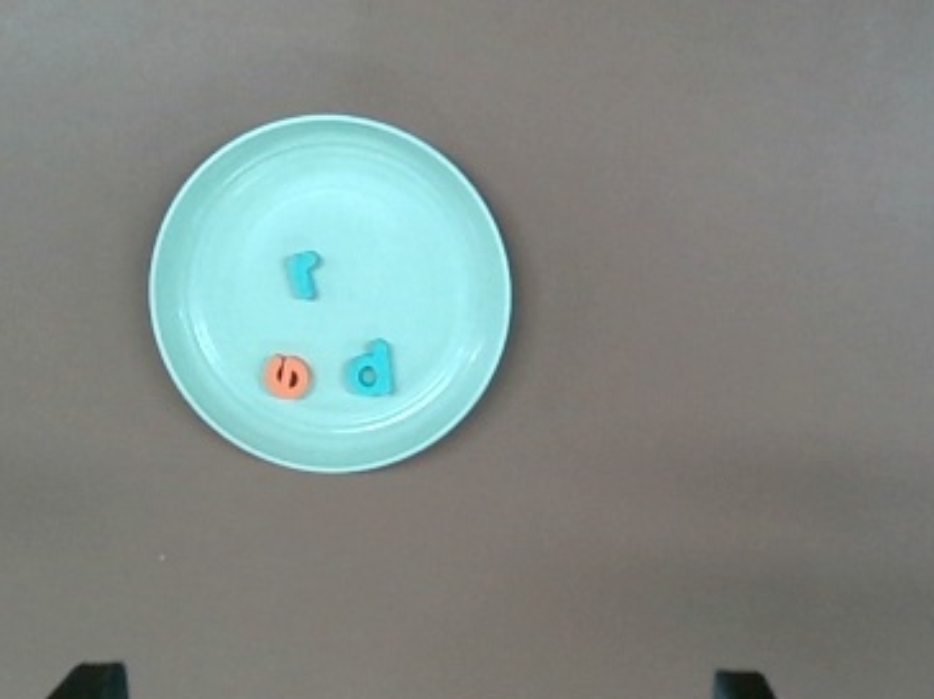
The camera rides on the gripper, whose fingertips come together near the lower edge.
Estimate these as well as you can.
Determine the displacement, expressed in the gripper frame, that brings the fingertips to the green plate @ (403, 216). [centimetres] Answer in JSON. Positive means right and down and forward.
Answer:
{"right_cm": -3.7, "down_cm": -7.8, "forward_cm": 40.8}
